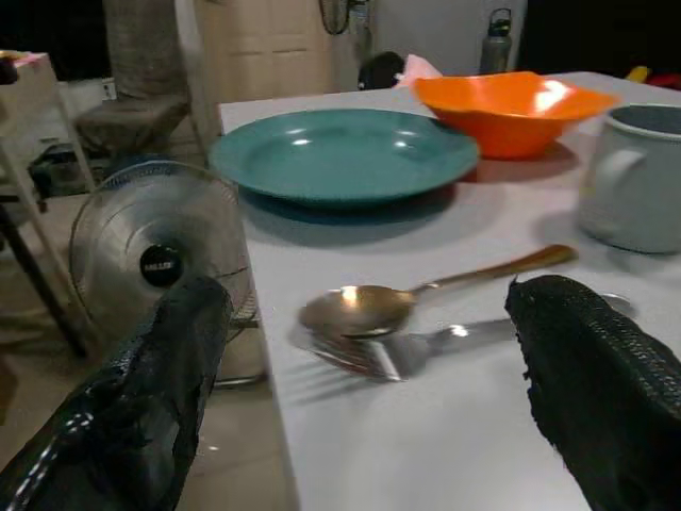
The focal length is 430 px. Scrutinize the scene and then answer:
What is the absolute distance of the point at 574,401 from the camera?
75 mm

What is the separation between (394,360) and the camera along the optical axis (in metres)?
0.211

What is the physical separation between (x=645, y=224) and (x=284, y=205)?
25.0cm

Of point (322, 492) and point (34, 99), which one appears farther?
point (34, 99)

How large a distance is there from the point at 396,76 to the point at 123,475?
1.012 m

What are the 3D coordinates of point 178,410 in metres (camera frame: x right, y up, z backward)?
(-0.027, -0.026, -0.072)

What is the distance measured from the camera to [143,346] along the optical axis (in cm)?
6.9

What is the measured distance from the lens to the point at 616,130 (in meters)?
0.261

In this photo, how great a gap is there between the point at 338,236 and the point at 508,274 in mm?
116

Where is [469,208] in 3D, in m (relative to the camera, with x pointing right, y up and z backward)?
(0.105, 0.035, -0.348)

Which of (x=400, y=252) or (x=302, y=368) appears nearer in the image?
(x=302, y=368)

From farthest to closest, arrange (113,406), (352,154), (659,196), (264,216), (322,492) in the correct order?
1. (352,154)
2. (264,216)
3. (659,196)
4. (322,492)
5. (113,406)

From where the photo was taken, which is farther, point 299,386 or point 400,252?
point 400,252

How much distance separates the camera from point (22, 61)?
106.1cm

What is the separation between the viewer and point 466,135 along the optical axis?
15.53 inches

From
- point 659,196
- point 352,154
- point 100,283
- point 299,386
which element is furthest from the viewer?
point 100,283

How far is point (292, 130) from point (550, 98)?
0.273 metres

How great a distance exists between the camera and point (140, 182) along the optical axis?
925mm

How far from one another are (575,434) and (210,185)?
925 millimetres

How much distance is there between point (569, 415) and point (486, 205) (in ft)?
0.960

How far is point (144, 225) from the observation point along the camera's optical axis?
3.002 ft

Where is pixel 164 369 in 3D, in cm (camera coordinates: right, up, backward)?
(-2.7, -1.9, -6.8)

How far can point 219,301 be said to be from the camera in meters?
0.094
